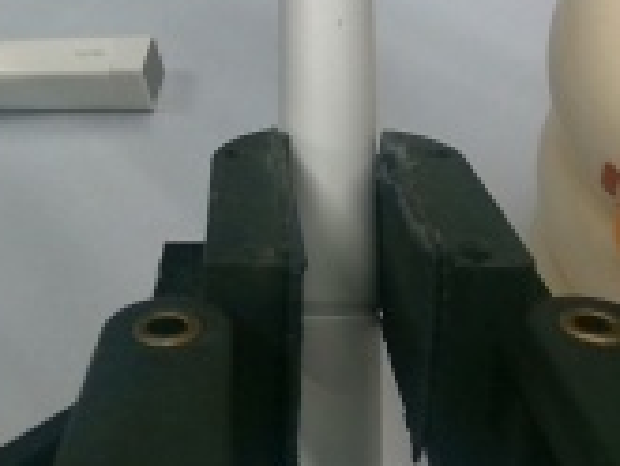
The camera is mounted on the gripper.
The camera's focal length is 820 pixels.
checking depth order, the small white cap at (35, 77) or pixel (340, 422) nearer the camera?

pixel (340, 422)

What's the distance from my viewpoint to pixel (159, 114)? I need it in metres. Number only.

0.275

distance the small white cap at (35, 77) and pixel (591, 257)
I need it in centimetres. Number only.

19.2

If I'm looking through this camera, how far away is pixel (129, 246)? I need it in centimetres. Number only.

24.4

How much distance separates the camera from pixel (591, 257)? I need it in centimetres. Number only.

15.5

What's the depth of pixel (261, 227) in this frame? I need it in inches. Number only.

2.9

